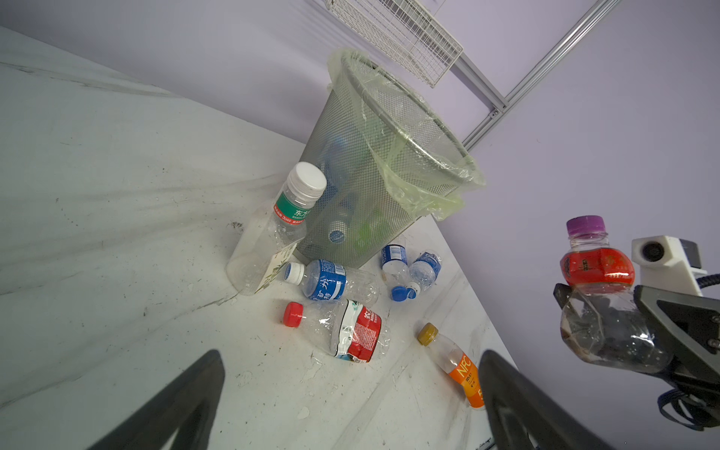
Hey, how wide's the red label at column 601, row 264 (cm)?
About 3.2 cm

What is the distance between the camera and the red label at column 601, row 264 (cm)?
About 25.7 cm

